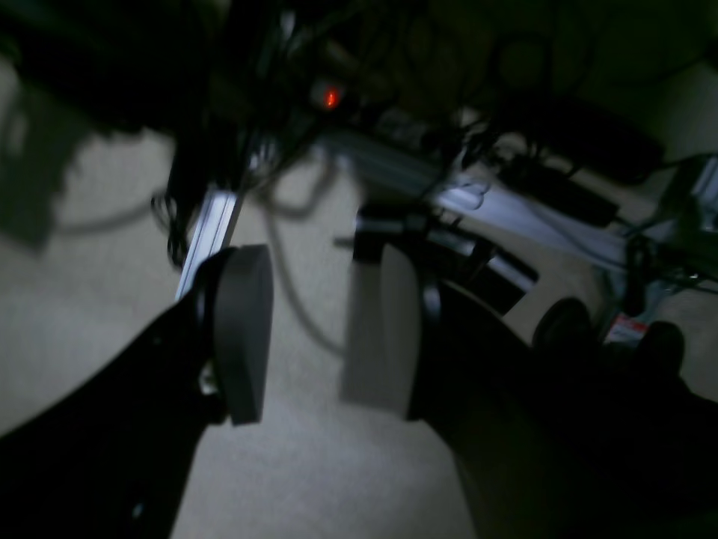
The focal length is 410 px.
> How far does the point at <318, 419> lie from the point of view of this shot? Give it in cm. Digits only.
27.6
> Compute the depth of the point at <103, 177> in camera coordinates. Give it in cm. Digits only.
22.5
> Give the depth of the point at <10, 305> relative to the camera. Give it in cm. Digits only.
24.3
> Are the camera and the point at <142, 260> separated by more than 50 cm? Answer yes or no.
No
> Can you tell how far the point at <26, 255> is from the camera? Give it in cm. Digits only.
23.4
